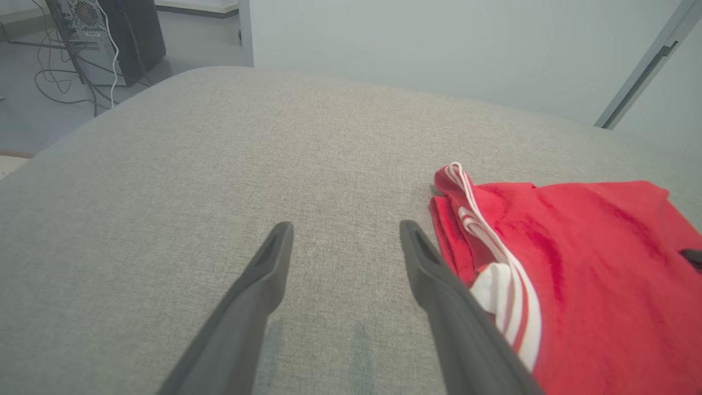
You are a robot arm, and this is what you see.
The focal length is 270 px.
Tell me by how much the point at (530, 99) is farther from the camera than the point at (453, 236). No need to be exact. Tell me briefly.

Looks like 493 millimeters.

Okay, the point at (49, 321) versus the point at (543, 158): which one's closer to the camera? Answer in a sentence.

The closer one is the point at (49, 321).

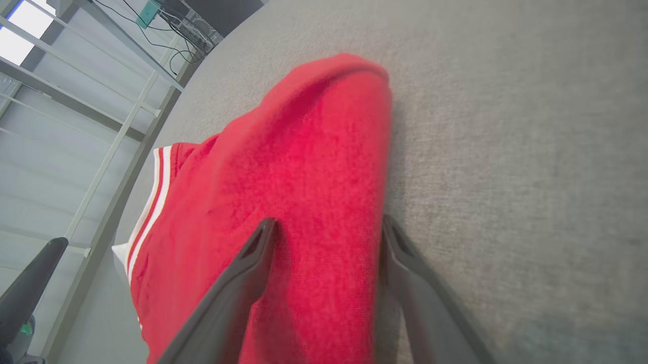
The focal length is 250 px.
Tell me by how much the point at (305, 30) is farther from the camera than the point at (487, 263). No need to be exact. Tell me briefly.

Looks like 151 millimeters.

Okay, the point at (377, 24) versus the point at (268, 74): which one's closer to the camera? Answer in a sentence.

The closer one is the point at (377, 24).

